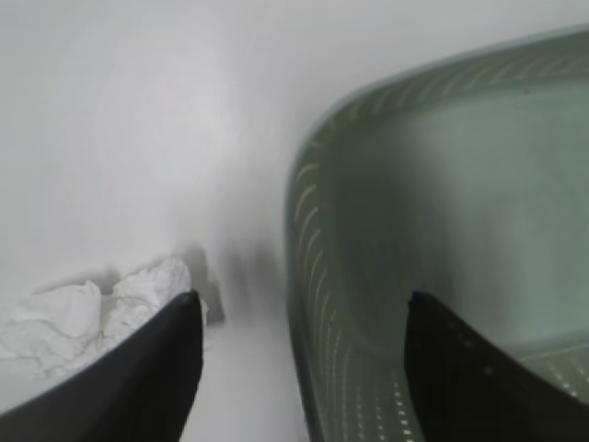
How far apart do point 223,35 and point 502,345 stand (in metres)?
0.20

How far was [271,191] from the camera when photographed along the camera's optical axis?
0.684 feet

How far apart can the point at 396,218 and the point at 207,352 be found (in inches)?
4.35

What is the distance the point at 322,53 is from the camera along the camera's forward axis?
20.1 centimetres

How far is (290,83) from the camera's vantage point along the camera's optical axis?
0.20 meters

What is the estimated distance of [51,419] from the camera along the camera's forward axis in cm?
6.6

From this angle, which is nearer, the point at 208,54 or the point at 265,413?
the point at 208,54

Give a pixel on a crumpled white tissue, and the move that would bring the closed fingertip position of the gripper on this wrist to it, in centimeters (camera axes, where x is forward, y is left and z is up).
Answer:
(86, 317), offset (7.4, 9.2, -1.4)

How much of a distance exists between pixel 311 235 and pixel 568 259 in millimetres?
125

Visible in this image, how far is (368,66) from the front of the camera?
0.20 m

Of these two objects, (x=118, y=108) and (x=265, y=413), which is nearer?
(x=118, y=108)

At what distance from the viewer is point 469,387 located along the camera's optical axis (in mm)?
81

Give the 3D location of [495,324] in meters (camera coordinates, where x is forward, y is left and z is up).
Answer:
(0.224, -0.097, -0.057)

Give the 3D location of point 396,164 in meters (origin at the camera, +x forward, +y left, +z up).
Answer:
(0.208, -0.045, 0.020)

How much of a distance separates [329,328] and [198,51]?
14.0cm

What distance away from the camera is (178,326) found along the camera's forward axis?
9.8 centimetres

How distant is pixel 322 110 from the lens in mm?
204
